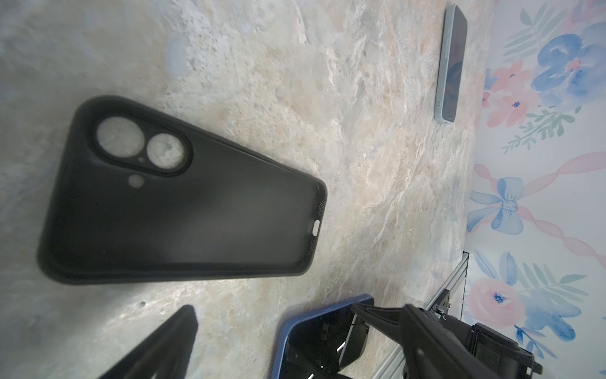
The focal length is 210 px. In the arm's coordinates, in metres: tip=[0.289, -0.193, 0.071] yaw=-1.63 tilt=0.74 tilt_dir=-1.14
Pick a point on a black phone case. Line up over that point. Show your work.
Black phone case: pixel (217, 217)
Spot straight below the gripper: (238, 267)
Offset right in the image ~ -0.012 m
Offset up in the image ~ 0.033 m
Image right, in the arm's axes = (cos(yaw), sin(yaw)) = (cos(-1.63), sin(-1.63)) = (-0.059, -0.998)
Image up, in the arm's axes = (-sin(yaw), cos(yaw)) = (0.998, -0.059)
Move = offset right * image right + offset up * image up = -0.012 * (-0.059, -0.998) + 0.033 * (0.998, -0.059) = (0.034, 0.010) m
Target = tip + move = (0.289, -0.193) + (0.034, 0.010) = (0.323, -0.183) m
Length of the move = sqrt(0.034**2 + 0.010**2) = 0.035 m
Already lined up (within 0.02 m)? 0.035 >= 0.02, so no
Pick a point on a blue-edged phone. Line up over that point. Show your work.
Blue-edged phone: pixel (329, 330)
Spot straight below the gripper: (238, 267)
Offset right in the image ~ 0.090 m
Offset up in the image ~ -0.090 m
Image right, in the arm's axes = (cos(yaw), sin(yaw)) = (cos(-1.63), sin(-1.63)) = (-0.059, -0.998)
Image up, in the arm's axes = (-sin(yaw), cos(yaw)) = (0.998, -0.059)
Move = offset right * image right + offset up * image up = 0.090 * (-0.059, -0.998) + (-0.090) * (0.998, -0.059) = (-0.095, -0.085) m
Target = tip + move = (0.289, -0.193) + (-0.095, -0.085) = (0.194, -0.278) m
Length of the move = sqrt((-0.095)**2 + (-0.085)**2) = 0.127 m
Already lined up (within 0.02 m)? 0.127 >= 0.02, so no
